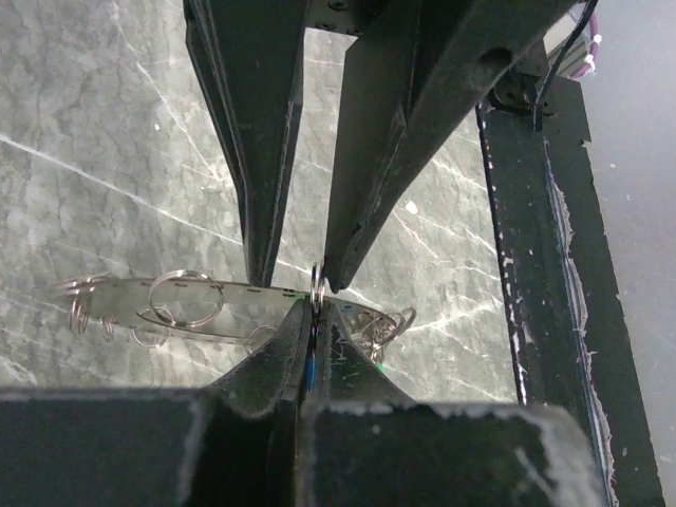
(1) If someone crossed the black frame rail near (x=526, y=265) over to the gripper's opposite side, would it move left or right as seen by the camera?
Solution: left
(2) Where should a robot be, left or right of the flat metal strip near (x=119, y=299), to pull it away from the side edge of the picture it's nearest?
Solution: right
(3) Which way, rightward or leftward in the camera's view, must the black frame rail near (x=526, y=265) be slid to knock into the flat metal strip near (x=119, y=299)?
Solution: leftward
